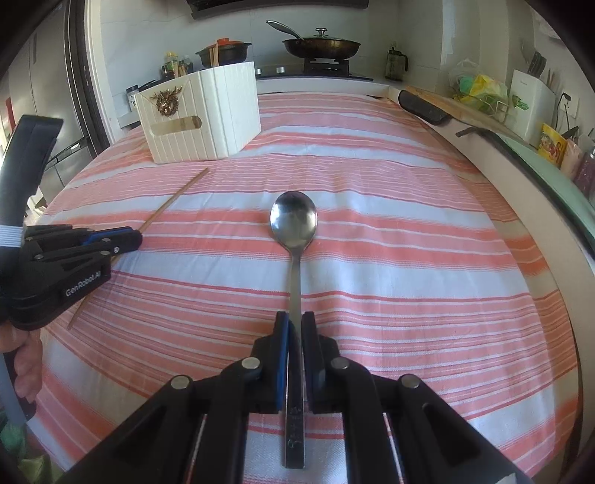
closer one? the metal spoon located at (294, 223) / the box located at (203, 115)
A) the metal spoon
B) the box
A
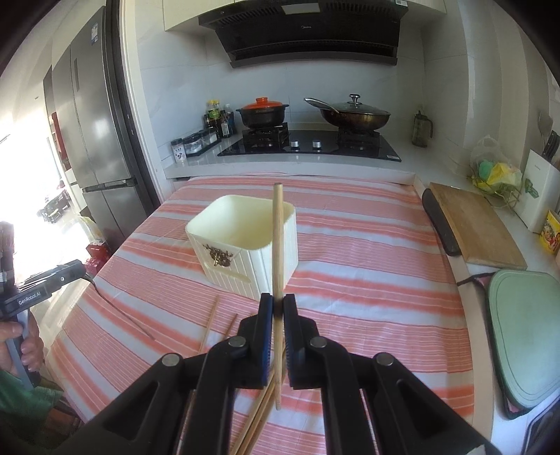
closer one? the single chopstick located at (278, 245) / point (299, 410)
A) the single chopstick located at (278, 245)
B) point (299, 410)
A
